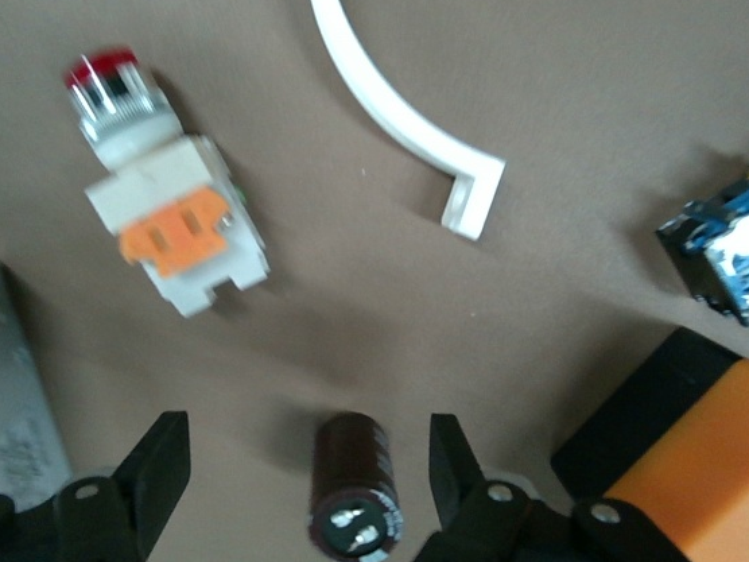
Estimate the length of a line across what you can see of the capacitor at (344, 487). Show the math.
Actual size ≈ 2.9 cm
Endpoints: (311, 486), (397, 491)
Apparent size = √((397 − 311)² + (491 − 486)²) = 86 px
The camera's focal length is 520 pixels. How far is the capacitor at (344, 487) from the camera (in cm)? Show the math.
Distance from the camera = focal length × actual size / apparent size = 520 × 2.9 / 86 = 17.5 cm
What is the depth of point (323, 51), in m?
0.174
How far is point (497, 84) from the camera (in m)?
0.177
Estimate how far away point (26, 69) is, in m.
0.176
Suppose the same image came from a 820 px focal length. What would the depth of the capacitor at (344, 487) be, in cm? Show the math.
Distance from the camera = focal length × actual size / apparent size = 820 × 2.9 / 86 = 27.7 cm
